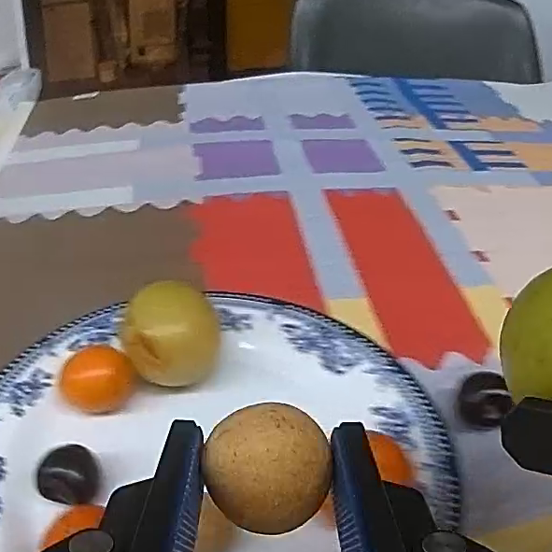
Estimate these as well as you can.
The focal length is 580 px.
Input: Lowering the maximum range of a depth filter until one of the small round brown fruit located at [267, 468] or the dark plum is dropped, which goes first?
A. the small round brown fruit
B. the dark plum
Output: B. the dark plum
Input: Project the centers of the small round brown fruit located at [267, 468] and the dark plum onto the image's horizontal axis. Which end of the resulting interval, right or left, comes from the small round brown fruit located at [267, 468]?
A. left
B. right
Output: A. left
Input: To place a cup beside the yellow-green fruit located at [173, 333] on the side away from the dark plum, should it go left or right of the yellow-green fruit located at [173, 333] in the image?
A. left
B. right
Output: A. left
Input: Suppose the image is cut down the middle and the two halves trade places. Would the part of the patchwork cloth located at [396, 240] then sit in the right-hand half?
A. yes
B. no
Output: B. no
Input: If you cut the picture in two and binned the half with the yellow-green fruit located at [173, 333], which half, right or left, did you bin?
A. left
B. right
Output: A. left
